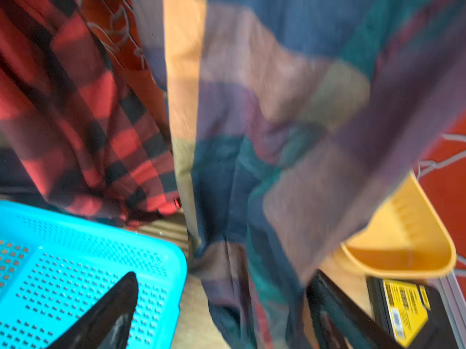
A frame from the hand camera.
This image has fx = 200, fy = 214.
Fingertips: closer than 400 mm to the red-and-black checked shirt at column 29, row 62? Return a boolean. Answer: true
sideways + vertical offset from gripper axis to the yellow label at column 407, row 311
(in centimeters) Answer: right: 26.2 cm, down: 21.0 cm
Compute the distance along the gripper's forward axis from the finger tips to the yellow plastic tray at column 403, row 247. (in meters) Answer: 0.192 m
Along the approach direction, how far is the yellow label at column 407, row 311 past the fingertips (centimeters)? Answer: 10.8 cm
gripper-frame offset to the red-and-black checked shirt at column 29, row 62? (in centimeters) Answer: left: 15.8 cm, up: 8.9 cm, forward: 11.3 cm
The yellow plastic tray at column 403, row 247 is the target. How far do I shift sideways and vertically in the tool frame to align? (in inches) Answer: right: 12.3 in, down: 7.1 in
